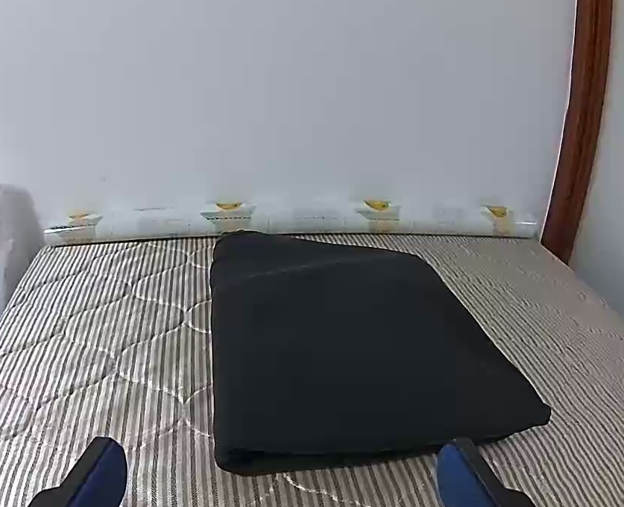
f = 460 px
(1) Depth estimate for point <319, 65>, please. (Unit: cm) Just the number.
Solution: 66.4
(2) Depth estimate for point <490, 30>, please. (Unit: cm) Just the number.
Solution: 67.1
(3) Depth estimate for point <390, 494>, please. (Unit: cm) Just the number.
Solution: 31.1
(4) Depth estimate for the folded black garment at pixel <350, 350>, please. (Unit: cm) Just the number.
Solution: 37.5
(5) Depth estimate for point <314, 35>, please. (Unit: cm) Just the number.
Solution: 64.3
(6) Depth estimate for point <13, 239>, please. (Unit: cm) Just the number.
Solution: 63.4
